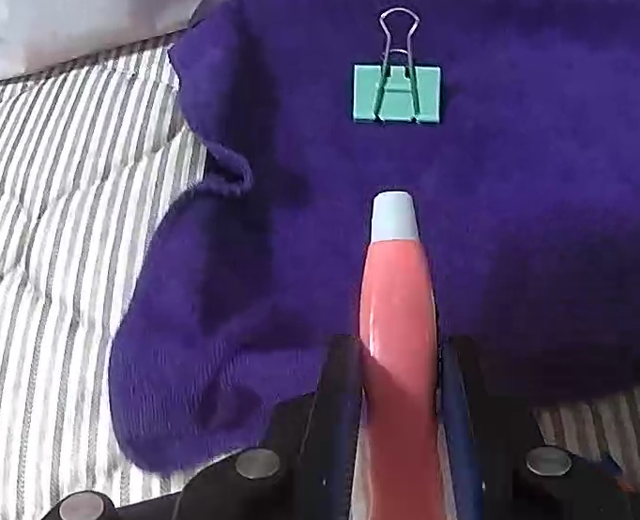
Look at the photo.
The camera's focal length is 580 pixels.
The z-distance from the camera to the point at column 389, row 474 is 11 cm.
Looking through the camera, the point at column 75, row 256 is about 25 cm away.
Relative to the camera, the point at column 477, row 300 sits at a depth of 22 cm.
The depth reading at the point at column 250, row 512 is 7 cm.
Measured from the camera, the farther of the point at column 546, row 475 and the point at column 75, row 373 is the point at column 75, row 373.
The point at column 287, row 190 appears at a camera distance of 25 cm.
